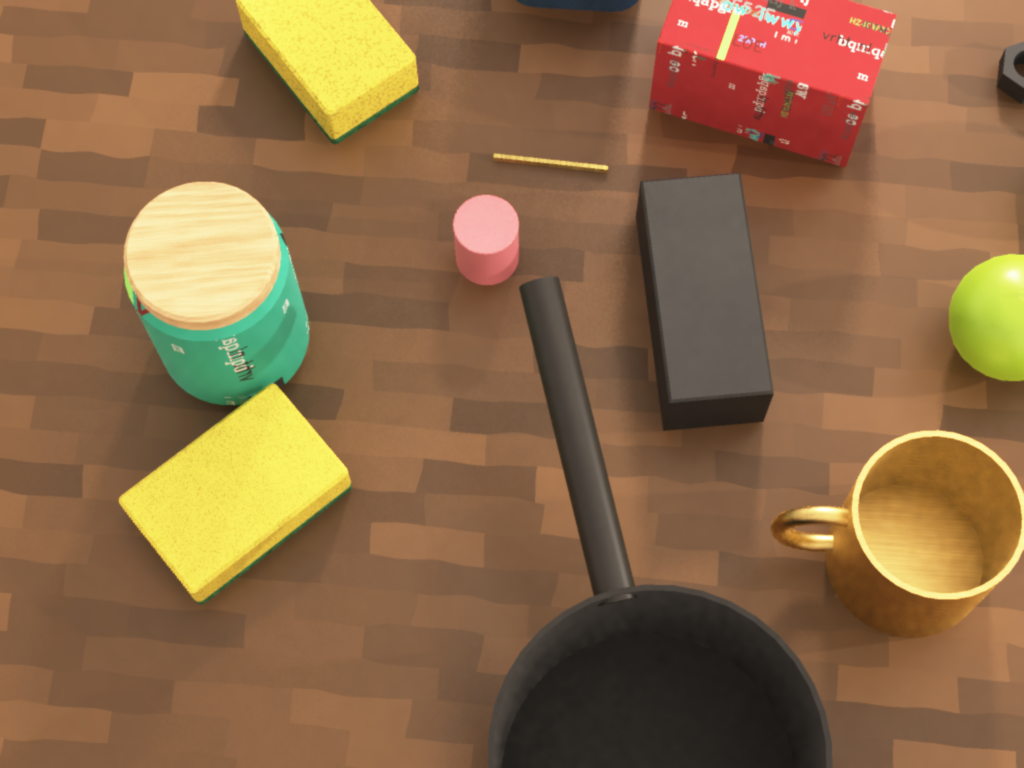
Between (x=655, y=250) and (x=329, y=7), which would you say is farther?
(x=329, y=7)

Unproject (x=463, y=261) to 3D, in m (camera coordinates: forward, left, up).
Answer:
(1.082, 0.028, 0.072)

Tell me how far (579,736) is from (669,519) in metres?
0.134

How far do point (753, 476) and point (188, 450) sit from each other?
0.320 meters

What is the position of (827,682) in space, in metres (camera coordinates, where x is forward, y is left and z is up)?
(1.018, -0.174, -0.164)

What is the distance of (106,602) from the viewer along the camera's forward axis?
3.398 feet

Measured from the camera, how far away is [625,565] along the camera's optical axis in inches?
37.21

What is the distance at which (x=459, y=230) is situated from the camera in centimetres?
106.3

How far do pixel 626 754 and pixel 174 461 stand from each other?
29.7 cm

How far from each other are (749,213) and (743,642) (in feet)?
0.916

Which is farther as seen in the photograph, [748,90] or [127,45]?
[127,45]

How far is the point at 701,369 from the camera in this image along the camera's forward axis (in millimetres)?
1028

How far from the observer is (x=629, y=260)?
1.106m

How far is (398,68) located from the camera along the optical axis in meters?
1.107

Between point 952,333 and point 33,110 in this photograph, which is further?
point 33,110

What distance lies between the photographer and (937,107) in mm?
1140

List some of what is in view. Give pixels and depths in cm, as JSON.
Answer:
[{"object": "sponge", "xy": [236, 493], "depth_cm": 102.6}]

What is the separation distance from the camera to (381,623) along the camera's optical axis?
1031 mm
